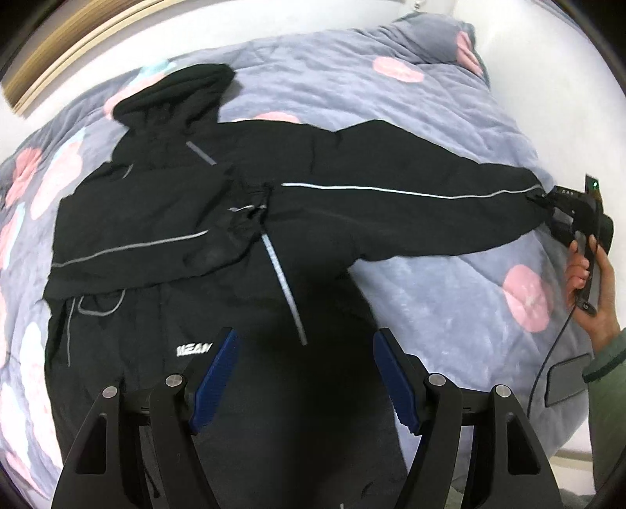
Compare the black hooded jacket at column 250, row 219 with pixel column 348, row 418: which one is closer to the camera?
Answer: pixel column 348, row 418
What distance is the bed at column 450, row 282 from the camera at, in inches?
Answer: 11.2
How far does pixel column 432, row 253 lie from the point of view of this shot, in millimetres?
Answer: 283
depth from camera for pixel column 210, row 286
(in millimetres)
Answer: 266
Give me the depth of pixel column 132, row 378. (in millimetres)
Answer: 221
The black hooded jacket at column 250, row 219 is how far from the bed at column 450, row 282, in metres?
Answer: 0.268
